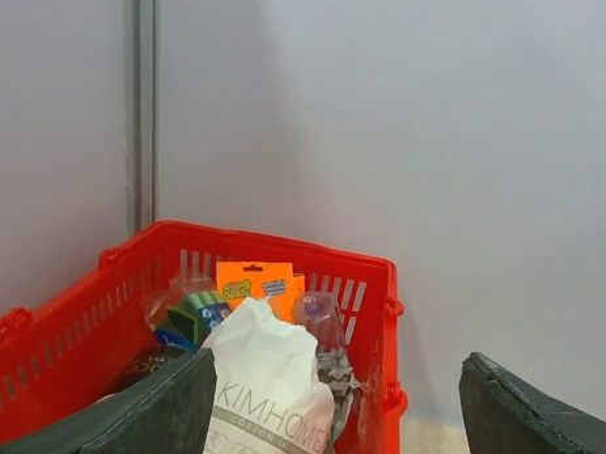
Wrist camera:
Q: How much space is there between your fingertips and the white pouch at pixel (274, 406)?
1) 0.267 m
2) 0.142 m
A: 1) 0.267 m
Q: How much space is there between your fingertips and the red basket at pixel (43, 363)?
1) 0.760 m
2) 0.383 m
A: 2) 0.383 m
